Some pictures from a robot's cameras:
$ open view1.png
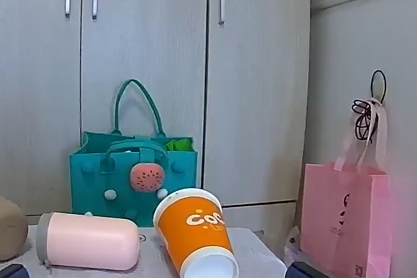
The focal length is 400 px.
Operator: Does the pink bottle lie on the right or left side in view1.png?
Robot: Left.
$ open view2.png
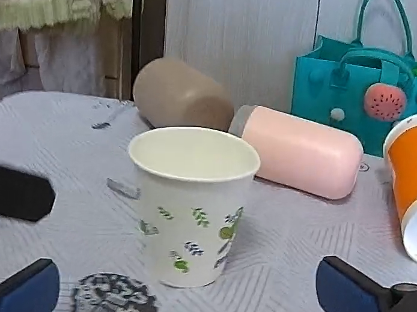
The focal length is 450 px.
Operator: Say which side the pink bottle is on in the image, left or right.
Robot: Right.
